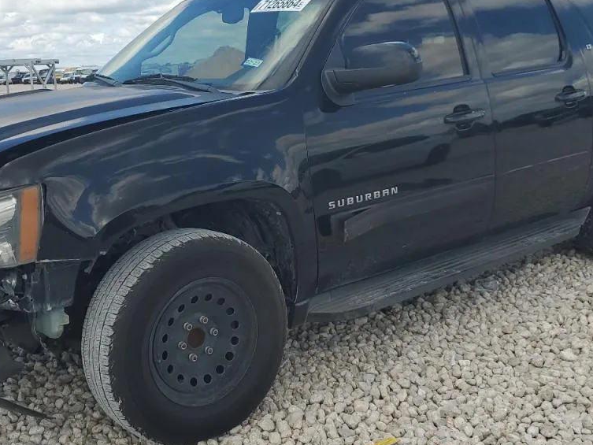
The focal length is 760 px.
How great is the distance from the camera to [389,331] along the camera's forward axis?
424cm

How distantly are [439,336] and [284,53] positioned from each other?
1.76 metres

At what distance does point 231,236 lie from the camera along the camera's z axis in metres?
3.05

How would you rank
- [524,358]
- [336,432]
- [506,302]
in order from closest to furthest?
[336,432]
[524,358]
[506,302]

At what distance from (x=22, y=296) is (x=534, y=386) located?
231cm

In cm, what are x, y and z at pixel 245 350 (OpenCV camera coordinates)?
(-21, 53, 316)

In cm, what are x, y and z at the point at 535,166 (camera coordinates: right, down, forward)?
(135, -32, 434)

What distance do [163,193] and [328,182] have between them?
82cm

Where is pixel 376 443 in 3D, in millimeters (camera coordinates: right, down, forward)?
(320, 893, 3136)

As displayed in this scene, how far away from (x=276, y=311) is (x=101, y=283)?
0.74m

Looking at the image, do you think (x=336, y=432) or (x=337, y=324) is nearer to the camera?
(x=336, y=432)

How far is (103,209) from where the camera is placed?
108 inches

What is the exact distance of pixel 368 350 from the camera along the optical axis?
401cm

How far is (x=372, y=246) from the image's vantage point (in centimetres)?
361

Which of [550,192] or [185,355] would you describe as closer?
[185,355]

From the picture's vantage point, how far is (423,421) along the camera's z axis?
3.31 meters

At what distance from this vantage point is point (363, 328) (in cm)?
431

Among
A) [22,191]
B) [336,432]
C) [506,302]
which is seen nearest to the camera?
[22,191]

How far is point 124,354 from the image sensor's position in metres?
2.78

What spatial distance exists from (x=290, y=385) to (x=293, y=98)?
136 cm

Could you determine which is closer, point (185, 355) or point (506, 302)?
point (185, 355)

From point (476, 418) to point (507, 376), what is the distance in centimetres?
47

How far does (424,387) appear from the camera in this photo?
3.60m
